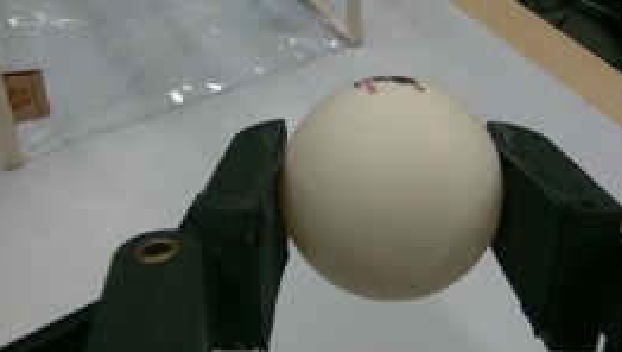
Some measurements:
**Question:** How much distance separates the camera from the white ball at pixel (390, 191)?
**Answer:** Roughly 7.7 centimetres

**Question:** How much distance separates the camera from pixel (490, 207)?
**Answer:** Roughly 8.1 centimetres

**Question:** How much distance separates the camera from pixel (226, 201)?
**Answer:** Roughly 7.3 centimetres

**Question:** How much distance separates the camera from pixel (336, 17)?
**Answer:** Roughly 40.5 centimetres

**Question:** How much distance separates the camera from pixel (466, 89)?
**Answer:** Roughly 36.9 centimetres

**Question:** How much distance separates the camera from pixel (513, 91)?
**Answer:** Roughly 37.2 centimetres

